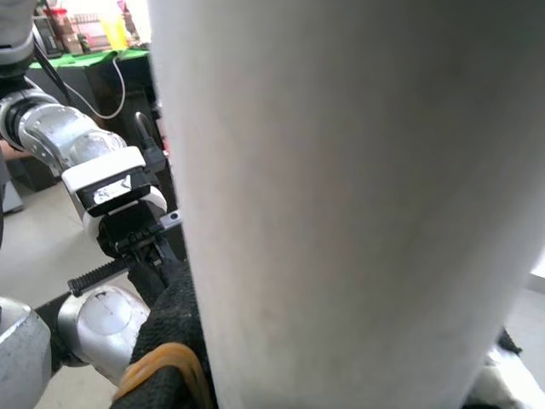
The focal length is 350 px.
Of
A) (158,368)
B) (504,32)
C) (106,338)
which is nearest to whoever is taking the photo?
(504,32)

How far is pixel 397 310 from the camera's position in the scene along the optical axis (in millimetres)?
50

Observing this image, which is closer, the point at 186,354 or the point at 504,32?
the point at 504,32

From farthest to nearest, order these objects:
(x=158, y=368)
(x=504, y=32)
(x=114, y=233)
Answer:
(x=114, y=233)
(x=158, y=368)
(x=504, y=32)

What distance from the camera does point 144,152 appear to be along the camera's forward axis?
23.8 cm

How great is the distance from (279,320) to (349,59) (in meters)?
0.038

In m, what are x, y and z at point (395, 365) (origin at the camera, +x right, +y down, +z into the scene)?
(0.019, 0.026, 0.054)

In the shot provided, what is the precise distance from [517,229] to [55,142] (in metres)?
0.336

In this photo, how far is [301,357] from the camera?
0.055 m

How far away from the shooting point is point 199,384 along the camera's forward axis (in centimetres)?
6.3

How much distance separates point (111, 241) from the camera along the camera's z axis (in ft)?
0.769

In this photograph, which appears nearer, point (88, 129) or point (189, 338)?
point (189, 338)

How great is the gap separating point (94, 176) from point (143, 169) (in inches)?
1.15

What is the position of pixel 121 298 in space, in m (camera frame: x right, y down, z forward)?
(-0.148, 0.098, 0.341)

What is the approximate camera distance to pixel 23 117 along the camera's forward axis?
0.320 metres

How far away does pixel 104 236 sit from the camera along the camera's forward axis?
9.36 inches

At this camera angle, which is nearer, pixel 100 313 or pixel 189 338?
pixel 189 338

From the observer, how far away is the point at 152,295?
225 millimetres

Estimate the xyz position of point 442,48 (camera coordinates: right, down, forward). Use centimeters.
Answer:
(1.9, -1.6, 3.8)

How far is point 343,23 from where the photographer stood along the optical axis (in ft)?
0.124
